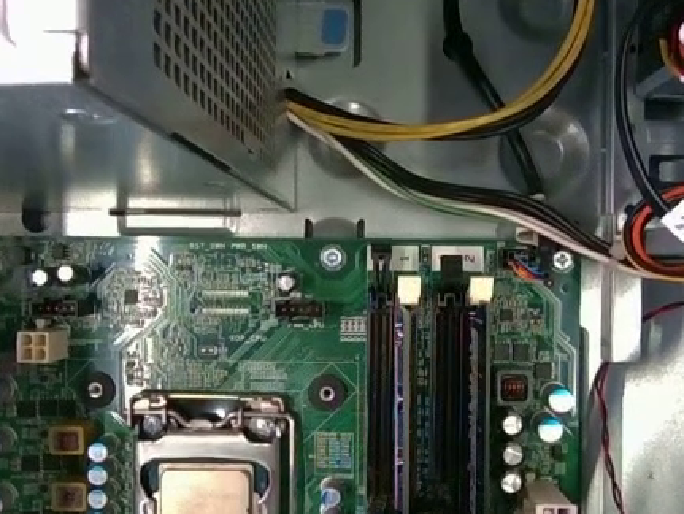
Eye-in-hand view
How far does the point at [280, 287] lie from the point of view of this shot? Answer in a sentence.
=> The depth of the point at [280, 287] is 0.194 m.
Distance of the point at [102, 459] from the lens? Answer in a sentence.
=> The camera is separated from the point at [102, 459] by 0.197 m.
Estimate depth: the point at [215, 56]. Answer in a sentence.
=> From the viewpoint of this photo, the point at [215, 56] is 0.112 m away.
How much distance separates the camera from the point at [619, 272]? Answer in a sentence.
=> The photo places the point at [619, 272] at a depth of 0.200 m.
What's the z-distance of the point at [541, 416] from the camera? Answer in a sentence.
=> Relative to the camera, the point at [541, 416] sits at a depth of 0.190 m.
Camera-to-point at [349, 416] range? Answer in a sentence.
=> The scene depth at the point at [349, 416] is 0.200 m.
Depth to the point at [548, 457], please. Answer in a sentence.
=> Relative to the camera, the point at [548, 457] sits at a depth of 0.190 m.
